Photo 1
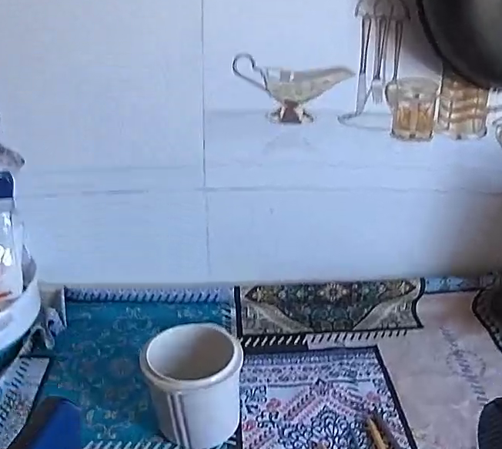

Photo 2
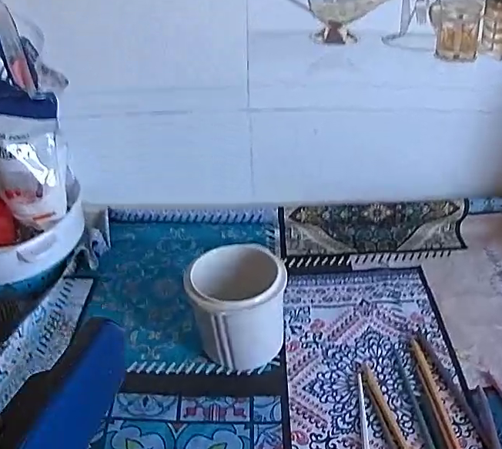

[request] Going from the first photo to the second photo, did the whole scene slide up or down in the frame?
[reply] up
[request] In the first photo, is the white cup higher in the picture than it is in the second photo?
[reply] no
